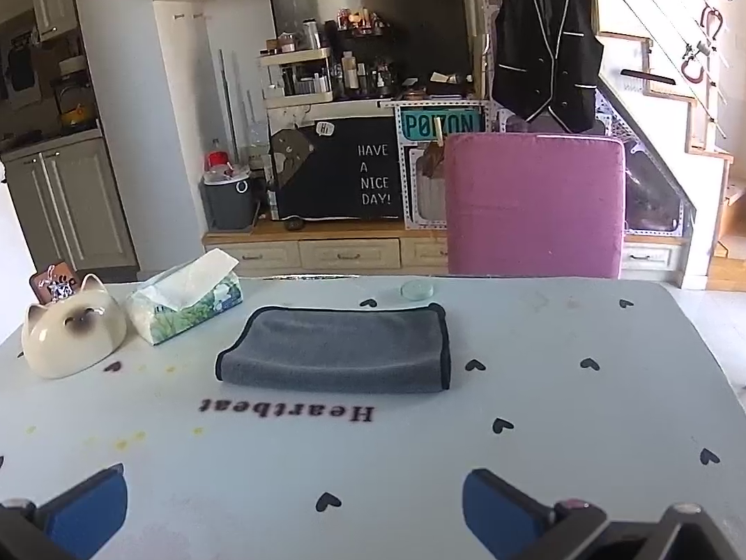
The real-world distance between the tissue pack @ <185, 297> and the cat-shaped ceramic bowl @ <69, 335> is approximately 19 cm.
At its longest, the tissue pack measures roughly 18 cm.
